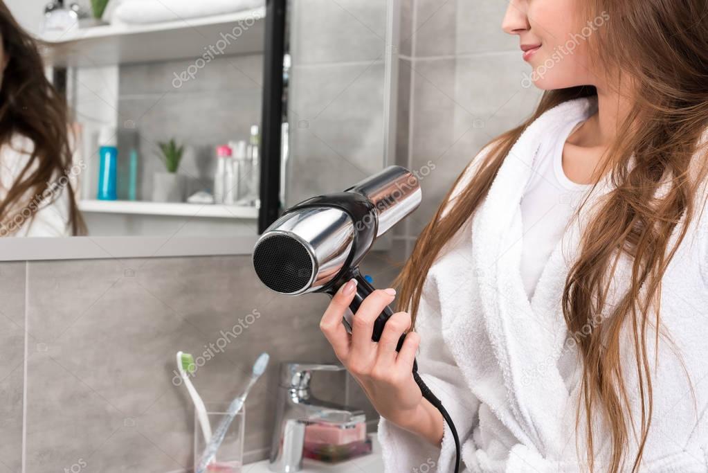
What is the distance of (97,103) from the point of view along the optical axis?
4.96ft

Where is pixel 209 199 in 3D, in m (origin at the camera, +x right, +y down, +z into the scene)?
(-0.32, -0.08, 1.53)

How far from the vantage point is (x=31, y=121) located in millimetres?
1305

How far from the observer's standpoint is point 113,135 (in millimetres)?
1535

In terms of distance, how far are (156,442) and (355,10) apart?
811 millimetres

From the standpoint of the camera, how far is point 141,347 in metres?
0.91

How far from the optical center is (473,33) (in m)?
1.26

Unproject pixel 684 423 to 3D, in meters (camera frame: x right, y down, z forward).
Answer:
(0.36, 0.20, 0.76)

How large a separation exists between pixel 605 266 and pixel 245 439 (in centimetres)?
58

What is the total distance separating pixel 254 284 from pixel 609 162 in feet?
1.73

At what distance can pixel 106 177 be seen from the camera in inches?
59.6

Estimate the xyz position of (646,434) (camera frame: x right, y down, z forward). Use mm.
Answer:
(318, 215, 755)

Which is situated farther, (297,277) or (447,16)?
(447,16)

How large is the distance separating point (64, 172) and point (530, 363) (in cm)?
99

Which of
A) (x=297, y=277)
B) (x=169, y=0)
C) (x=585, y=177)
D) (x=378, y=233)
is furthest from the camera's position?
(x=169, y=0)

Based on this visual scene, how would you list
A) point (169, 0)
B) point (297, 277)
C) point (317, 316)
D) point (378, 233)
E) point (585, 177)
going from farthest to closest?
point (169, 0)
point (317, 316)
point (585, 177)
point (378, 233)
point (297, 277)

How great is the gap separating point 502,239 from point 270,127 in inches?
23.0

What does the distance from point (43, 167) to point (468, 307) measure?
0.86 metres

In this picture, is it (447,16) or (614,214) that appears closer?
(614,214)

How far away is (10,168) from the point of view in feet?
4.03

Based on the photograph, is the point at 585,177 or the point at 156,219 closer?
the point at 585,177

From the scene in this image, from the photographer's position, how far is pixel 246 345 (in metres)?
1.04

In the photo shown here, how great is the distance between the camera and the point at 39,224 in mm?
1253
